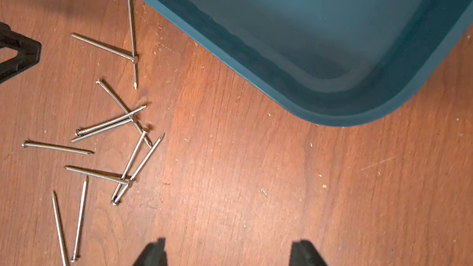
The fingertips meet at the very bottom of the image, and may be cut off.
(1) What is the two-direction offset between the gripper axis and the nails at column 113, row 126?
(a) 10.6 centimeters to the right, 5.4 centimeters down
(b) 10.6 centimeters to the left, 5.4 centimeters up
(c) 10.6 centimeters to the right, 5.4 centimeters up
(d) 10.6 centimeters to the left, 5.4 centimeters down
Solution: (d)
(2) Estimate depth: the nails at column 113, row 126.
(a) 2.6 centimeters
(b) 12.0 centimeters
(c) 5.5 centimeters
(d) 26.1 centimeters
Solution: (d)
